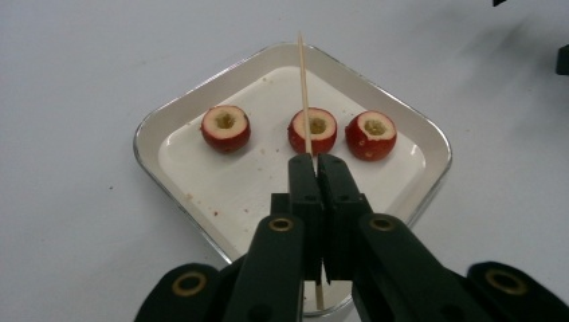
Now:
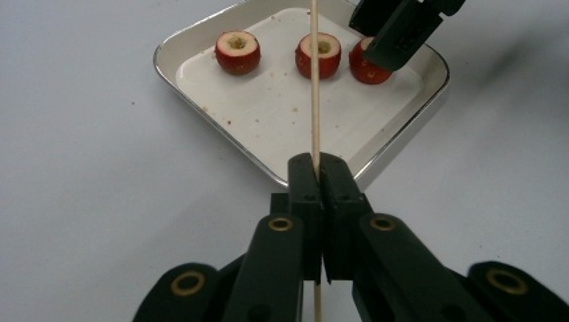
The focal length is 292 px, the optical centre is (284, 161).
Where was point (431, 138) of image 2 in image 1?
[434, 226]
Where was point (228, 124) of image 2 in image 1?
[215, 215]
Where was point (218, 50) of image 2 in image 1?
[204, 130]
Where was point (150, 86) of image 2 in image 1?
[130, 166]
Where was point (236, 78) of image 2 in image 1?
[224, 156]
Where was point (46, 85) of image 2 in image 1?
[13, 167]
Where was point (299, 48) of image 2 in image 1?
[292, 127]
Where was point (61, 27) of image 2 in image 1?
[34, 93]
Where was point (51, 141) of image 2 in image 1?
[13, 241]
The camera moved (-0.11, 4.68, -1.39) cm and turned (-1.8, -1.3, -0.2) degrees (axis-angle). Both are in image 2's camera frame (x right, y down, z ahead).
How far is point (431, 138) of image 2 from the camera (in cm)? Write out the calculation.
Match in image 1: (434, 226)
Lens distortion: small
With the camera's turn undone = (434, 226) rotated by (1.8, 1.3, 0.2) degrees = (441, 218)
Parallax in y = 218 - 138 = 80 px
Pixels from centre = 218 - 161 = 57 px
Depth = (focal length · move down - pixels from centre · move ahead) / parallax = (292 · 4.68 - 57 · (-1.39)) / 80 = (1366.56 - (-79.23)) / 80 = 1445.79 / 80 = 18.1 cm
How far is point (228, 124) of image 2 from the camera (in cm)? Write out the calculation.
Match in image 1: (215, 215)
Lens distortion: small
With the camera's turn undone = (215, 215) rotated by (1.8, 1.3, 0.2) degrees = (222, 205)
Parallax in y = 205 - 124 = 81 px
Pixels from centre = 205 - 161 = 44 px
Depth = (focal length · move down - pixels from centre · move ahead) / parallax = (292 · 4.68 - 44 · (-1.39)) / 81 = (1366.56 - (-61.16)) / 81 = 1427.72 / 81 = 17.6 cm
